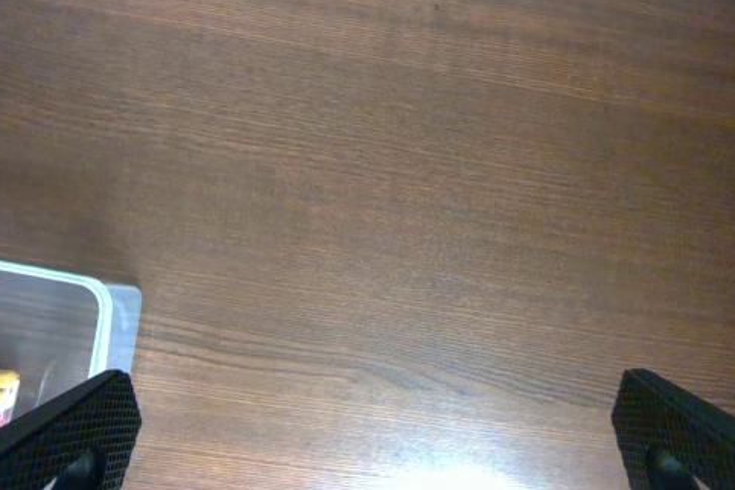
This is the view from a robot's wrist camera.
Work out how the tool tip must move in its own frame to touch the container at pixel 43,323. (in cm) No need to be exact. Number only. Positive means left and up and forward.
[26, -17, 24]

